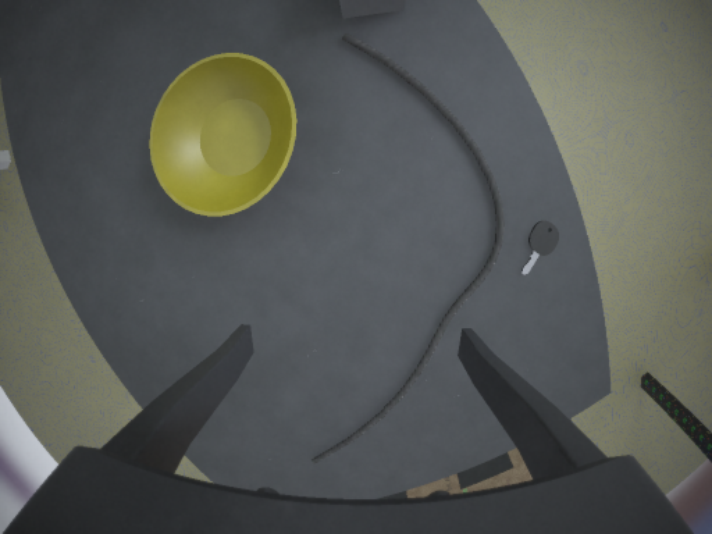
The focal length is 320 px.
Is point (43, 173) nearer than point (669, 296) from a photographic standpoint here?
Yes

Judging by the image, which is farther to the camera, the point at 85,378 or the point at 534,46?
the point at 85,378

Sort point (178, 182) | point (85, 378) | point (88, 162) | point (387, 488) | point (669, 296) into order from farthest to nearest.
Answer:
1. point (85, 378)
2. point (669, 296)
3. point (387, 488)
4. point (88, 162)
5. point (178, 182)

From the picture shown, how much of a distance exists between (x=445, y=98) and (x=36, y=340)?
2.822 meters

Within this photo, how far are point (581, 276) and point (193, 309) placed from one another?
35.5cm

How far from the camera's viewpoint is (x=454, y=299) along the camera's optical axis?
24.9 cm

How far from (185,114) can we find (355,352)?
0.790 feet

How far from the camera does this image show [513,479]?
0.476m

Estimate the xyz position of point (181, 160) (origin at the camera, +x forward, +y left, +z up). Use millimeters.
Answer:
(212, 135, 83)

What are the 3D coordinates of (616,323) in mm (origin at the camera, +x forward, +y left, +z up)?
(1198, -1299, -281)

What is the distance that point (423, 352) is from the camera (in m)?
0.264

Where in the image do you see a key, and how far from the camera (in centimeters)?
(541, 242), 22.9 centimeters

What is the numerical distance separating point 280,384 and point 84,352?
2.036 meters

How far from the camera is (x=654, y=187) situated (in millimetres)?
1001

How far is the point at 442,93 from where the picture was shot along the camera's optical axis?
20.6 centimetres

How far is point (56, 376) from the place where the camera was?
154.3 centimetres

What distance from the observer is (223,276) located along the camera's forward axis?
0.254 meters

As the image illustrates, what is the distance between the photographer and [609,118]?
3.104ft

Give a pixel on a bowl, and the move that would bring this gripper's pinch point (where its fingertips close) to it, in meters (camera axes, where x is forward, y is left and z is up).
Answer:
(223,134), offset (0.060, 0.103, 0.142)
